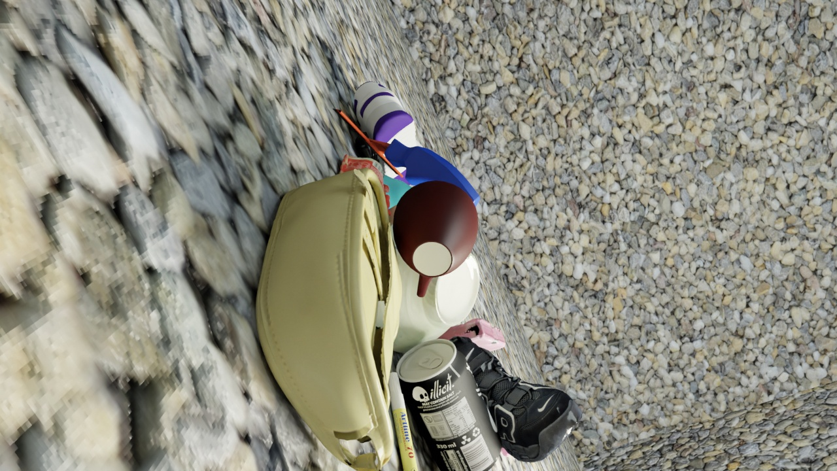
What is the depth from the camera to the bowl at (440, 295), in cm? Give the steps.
Edge pixels: (397, 250), (396, 351)
True size parallel to the image plane ≈ 11.6 cm
Size in the image = √((397 − 396)² + (351 − 250)²) = 101 px
Focal length ≈ 600 px
Depth = focal length × true size / size in the image = 600 × 11.6 / 101 = 68.9 cm
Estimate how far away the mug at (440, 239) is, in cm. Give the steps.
Edge pixels: (423, 182), (423, 296)
True size parallel to the image plane ≈ 11.2 cm
Size in the image = 296 − 182 = 114 px
Depth = focal length × true size / size in the image = 600 × 11.2 / 114 = 58.9 cm
